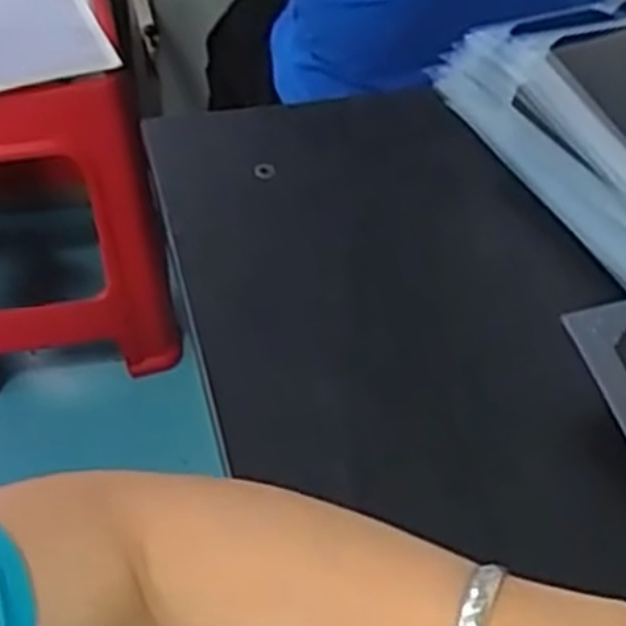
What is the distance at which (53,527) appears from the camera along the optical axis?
41.6 cm

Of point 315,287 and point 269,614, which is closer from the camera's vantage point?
point 269,614

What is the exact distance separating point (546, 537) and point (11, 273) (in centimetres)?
105.9

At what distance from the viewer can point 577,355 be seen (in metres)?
0.530

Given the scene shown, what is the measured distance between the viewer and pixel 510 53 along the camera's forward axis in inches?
28.38

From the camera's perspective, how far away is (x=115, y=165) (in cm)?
128.2

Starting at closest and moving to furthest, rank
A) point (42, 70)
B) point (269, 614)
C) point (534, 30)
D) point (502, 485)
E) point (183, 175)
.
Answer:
point (269, 614) < point (502, 485) < point (183, 175) < point (534, 30) < point (42, 70)

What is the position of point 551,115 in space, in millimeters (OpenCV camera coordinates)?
(146, -120, 664)

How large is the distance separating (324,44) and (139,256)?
1.554 feet

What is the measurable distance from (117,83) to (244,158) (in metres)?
0.631

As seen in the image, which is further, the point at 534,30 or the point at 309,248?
the point at 534,30

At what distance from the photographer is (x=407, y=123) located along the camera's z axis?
0.684 m

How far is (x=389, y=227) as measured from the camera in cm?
61.5

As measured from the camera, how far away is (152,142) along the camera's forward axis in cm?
68.2

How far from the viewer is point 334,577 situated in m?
0.414

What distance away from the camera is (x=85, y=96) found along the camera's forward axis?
4.086 feet

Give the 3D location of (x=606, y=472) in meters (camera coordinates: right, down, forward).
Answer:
(0.142, 0.077, 0.516)

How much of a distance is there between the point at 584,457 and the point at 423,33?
0.535 meters

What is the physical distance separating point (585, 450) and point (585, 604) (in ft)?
0.361

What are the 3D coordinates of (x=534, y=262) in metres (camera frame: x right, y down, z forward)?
(0.124, -0.028, 0.600)

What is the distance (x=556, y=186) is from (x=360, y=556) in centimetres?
32.2

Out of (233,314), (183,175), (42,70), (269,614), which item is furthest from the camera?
(42,70)

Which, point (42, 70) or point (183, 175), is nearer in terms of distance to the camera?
point (183, 175)
